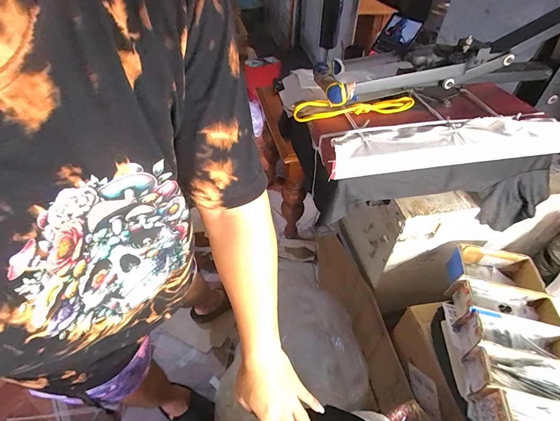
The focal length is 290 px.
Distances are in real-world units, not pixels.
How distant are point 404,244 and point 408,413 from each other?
0.322 meters

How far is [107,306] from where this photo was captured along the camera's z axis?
0.988 feet

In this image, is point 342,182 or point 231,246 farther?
point 342,182

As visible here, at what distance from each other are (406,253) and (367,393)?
389mm

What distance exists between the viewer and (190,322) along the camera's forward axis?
1188 mm

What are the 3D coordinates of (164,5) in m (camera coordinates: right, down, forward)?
(-0.078, -0.137, 0.197)

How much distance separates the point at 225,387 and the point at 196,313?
13.22 inches

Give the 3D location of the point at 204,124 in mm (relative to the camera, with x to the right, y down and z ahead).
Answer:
(-69, -78, 267)

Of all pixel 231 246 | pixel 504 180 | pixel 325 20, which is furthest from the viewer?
pixel 325 20

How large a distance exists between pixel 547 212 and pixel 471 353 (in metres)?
0.408

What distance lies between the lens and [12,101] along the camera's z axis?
0.505 feet

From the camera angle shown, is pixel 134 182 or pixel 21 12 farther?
pixel 134 182

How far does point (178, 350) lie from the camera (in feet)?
3.761

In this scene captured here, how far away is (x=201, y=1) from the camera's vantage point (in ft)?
0.699

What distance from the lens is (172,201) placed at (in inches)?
11.09

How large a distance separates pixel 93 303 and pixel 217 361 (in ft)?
3.233

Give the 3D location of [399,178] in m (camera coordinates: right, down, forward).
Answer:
(0.229, -0.061, 0.564)

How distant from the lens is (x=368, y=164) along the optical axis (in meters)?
0.542

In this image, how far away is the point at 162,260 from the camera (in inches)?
13.10

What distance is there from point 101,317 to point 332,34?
4.988ft

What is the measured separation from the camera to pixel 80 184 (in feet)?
0.701

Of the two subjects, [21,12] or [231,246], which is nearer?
[21,12]

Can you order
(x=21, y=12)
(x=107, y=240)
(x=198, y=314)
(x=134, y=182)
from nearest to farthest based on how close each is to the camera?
(x=21, y=12) → (x=134, y=182) → (x=107, y=240) → (x=198, y=314)
